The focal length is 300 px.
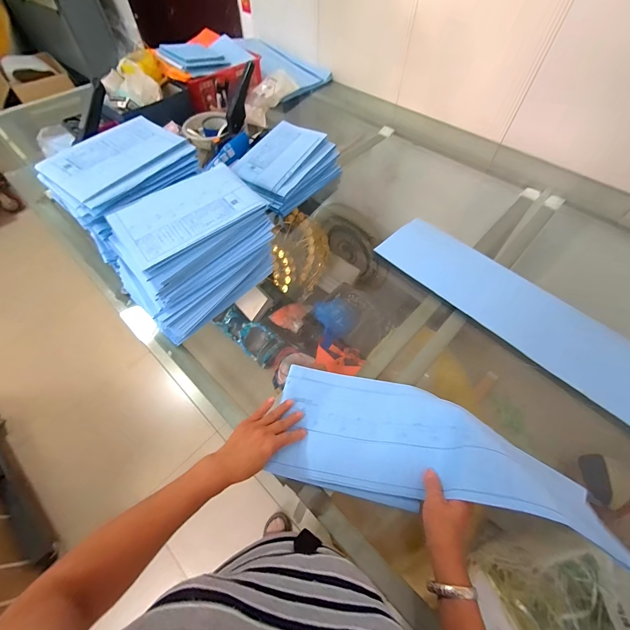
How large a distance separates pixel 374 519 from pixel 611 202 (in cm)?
140.6

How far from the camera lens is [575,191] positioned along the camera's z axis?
3.926 feet

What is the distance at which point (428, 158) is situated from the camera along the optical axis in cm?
145.8

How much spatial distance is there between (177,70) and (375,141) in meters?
0.812

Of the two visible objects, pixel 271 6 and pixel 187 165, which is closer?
pixel 187 165

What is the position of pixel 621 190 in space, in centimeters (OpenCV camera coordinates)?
(110.5, -45.0, 109.7)

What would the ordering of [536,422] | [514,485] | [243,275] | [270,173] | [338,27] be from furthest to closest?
[536,422], [338,27], [270,173], [243,275], [514,485]

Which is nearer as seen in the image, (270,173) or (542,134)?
(270,173)

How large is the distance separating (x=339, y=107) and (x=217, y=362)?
142.0 cm

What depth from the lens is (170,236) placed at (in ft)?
2.089

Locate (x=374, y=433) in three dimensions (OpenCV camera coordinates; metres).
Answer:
(0.113, 0.225, 0.579)

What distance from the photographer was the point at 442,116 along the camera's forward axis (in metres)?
1.307

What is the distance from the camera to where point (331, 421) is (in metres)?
0.604

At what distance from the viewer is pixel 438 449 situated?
52.4cm

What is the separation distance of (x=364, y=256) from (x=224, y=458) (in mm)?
2013

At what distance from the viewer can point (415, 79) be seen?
1286 mm

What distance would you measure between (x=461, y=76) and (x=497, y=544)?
1586mm

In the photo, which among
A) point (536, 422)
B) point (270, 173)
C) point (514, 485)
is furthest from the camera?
point (536, 422)

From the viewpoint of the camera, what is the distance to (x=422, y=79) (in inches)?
50.03

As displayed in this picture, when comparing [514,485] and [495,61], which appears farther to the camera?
[495,61]

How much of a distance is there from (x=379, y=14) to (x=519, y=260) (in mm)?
1213

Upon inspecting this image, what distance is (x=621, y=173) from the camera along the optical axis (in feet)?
3.501

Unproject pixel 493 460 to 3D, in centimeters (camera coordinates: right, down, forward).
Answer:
(27.3, 22.3, 46.7)
